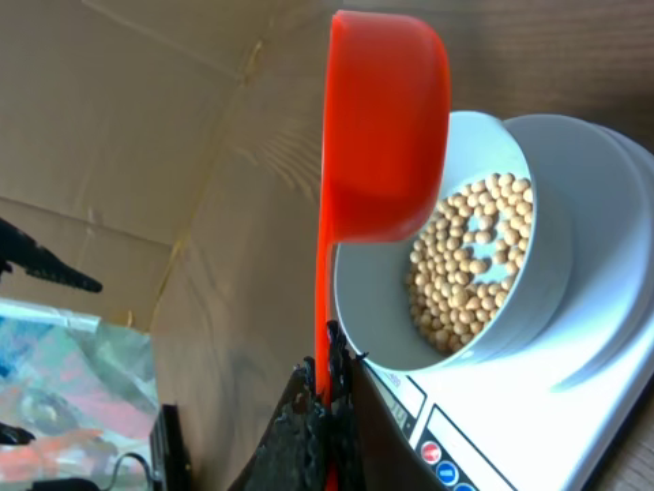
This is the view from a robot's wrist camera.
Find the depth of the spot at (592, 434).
About 174 millimetres
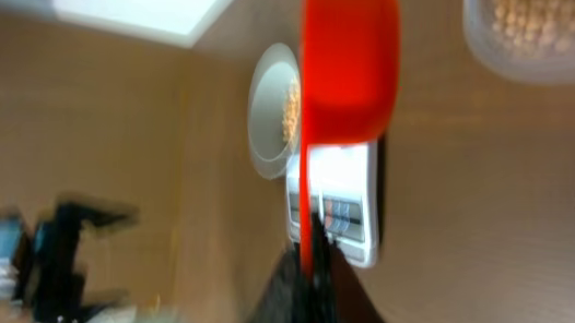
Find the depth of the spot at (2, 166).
About 901 millimetres
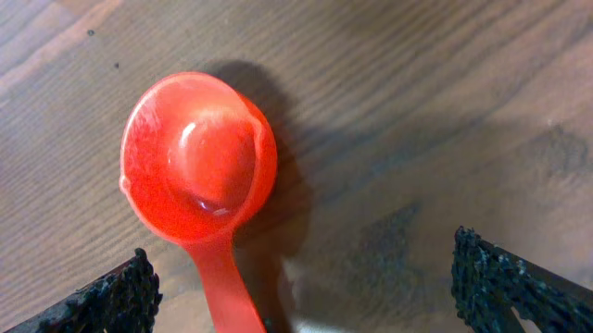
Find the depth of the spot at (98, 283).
About 76 millimetres
